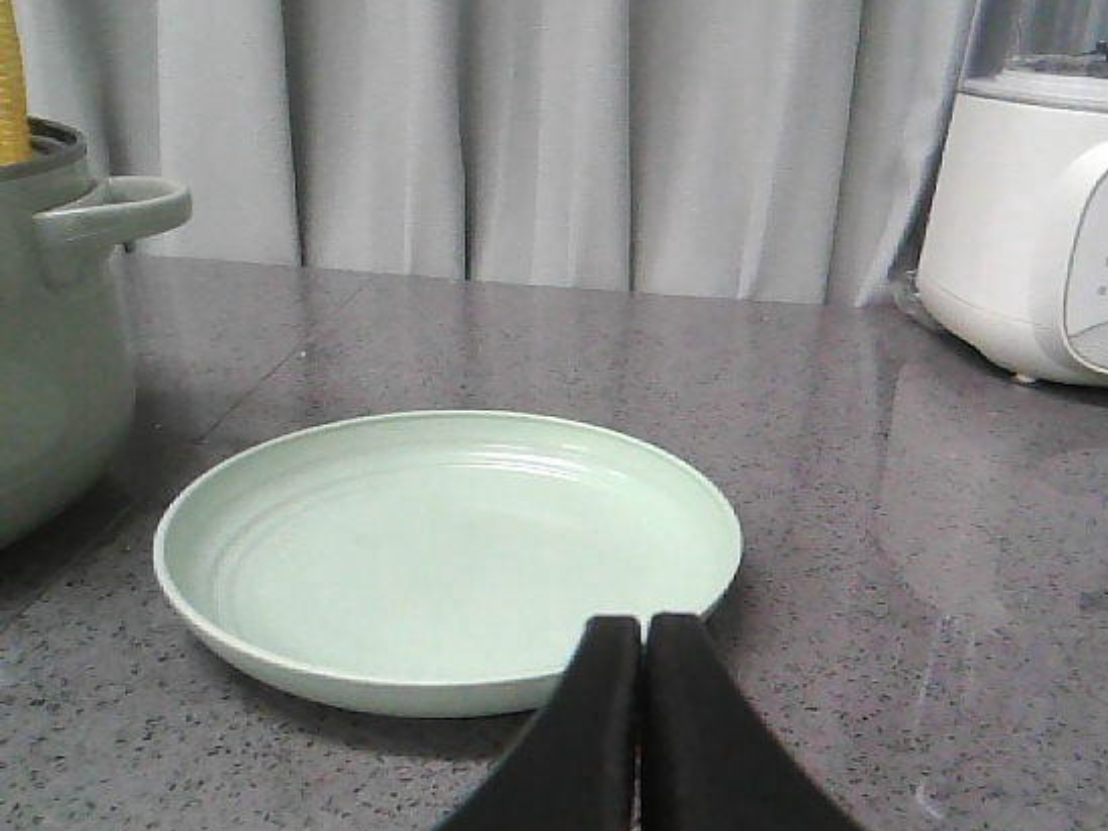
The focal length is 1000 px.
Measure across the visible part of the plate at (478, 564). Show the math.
Real span ≈ 18.4 cm
Opposite edges: (154, 564), (736, 564)
Apparent span = 736 − 154 = 582 px
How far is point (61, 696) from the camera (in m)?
0.296
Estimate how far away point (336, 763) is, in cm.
27.8
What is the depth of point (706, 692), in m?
0.096
